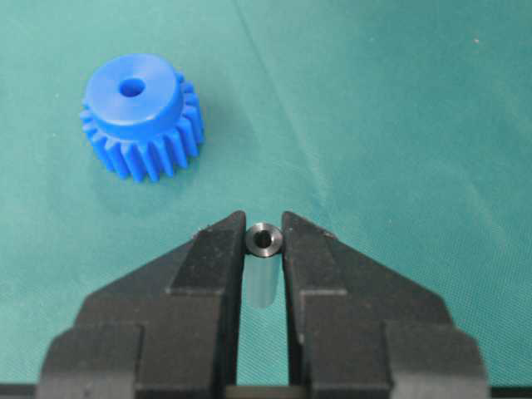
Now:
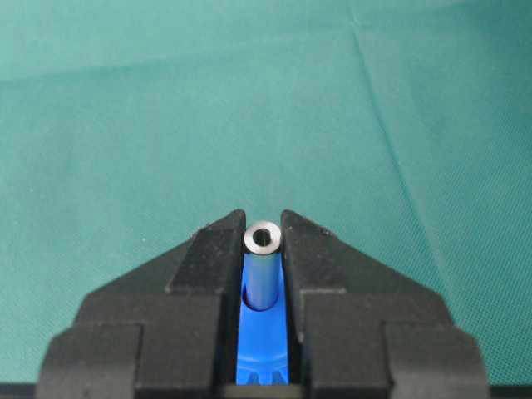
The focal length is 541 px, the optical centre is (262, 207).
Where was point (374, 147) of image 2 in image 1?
[229, 17]
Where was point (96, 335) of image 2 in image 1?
on the gripper
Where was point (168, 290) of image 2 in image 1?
on the gripper
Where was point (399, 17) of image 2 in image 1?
out of view
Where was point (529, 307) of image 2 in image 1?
[342, 103]
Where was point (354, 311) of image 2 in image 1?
on the gripper
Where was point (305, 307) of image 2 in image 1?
on the gripper
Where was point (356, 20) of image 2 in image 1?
out of view
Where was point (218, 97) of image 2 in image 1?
out of view
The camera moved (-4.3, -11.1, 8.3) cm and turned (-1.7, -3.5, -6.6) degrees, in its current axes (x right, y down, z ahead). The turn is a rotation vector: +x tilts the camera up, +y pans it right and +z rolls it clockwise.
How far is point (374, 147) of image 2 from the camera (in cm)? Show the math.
Match in image 1: (229, 17)
Lens distortion: small
Without the rotation = (229, 17) rotated by (1.7, 3.5, 6.6) degrees = (285, -2)
Shift in y = -2 − 147 = -149 px
Pixels from centre = -2 − 207 = -209 px
Depth = (focal length × move down − pixels from centre × move ahead) ÷ shift = (541 × (-11.1) − (-209) × 8.3) ÷ (-149) = (-6005.1 − (-1734.7)) ÷ (-149) = -4270.4 ÷ (-149) = 28.7 cm
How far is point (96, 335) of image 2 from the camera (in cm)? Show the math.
Match in image 1: it moves with the camera, so can't triangulate
Depth by eye ≈ 8.1 cm
